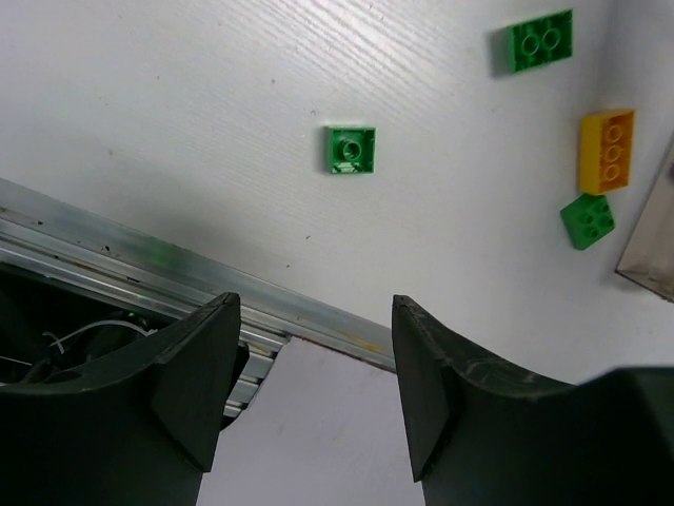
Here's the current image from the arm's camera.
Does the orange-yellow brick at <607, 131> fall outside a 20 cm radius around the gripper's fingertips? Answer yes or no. yes
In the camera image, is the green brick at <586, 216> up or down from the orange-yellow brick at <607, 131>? down
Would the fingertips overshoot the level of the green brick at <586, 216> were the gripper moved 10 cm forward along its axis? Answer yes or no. no
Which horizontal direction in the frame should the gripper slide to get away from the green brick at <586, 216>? left
